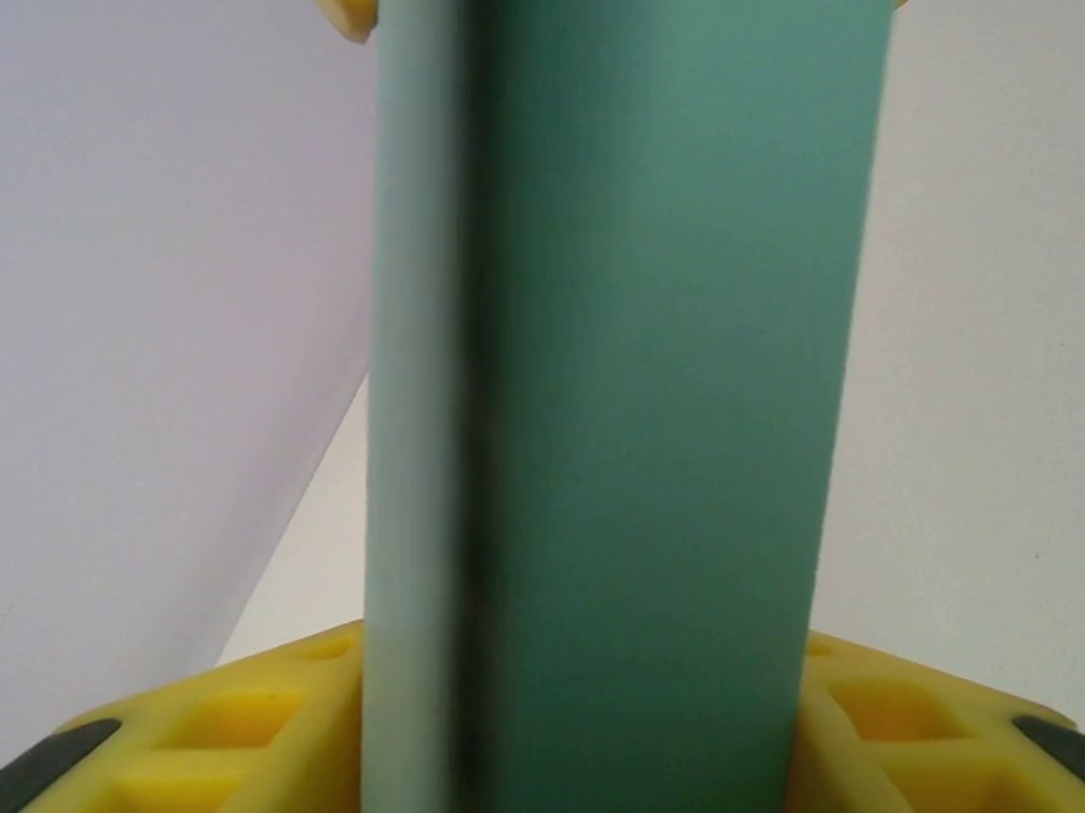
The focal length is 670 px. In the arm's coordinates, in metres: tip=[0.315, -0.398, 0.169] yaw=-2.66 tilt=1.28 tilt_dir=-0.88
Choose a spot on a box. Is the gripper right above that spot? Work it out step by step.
Box: pixel (645, 422)
Spot straight below the gripper: below the picture
Gap right in the picture ≈ 0.035 m
Gap up in the picture ≈ -0.002 m
Picture right, in the arm's axes = (cos(yaw), sin(yaw)) = (cos(-2.66), sin(-2.66)) = (-0.886, -0.463)
Picture up, in the arm's axes = (-sin(yaw), cos(yaw)) = (0.463, -0.886)
Move = gap right × picture right + gap up × picture up = 0.035 × (-0.886, -0.463) + (-0.002) × (0.463, -0.886) = (-0.032, -0.014) m
Target = tip + move = (0.315, -0.398) + (-0.032, -0.014) = (0.283, -0.412) m
Length of the move = √((-0.032)² + (-0.014)²) = 0.035 m
Lined up (within 0.02 m)? 0.035 ≥ 0.02, so no
